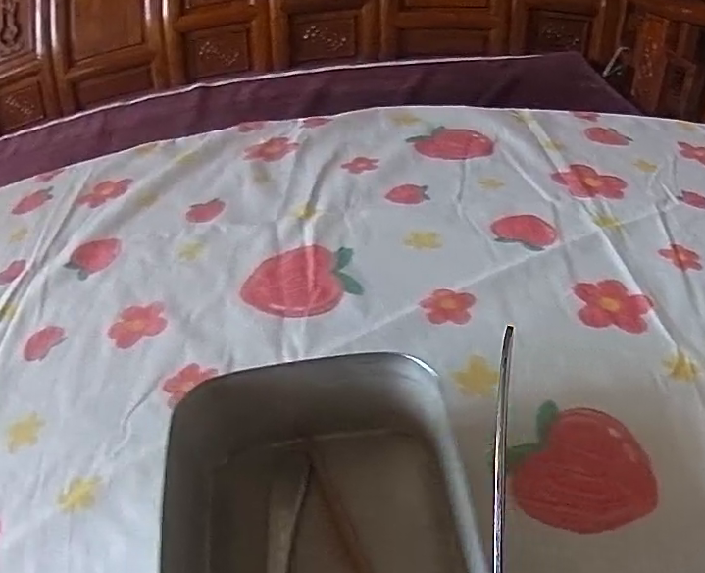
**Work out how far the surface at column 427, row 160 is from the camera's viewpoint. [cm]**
55.2 centimetres.

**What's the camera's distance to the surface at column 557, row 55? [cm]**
119.3 centimetres.

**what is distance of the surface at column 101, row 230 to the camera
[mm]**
515 millimetres.

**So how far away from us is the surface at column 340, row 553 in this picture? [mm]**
252 millimetres.

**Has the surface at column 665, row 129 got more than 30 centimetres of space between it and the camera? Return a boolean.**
True

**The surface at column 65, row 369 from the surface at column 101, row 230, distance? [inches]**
6.9 inches.

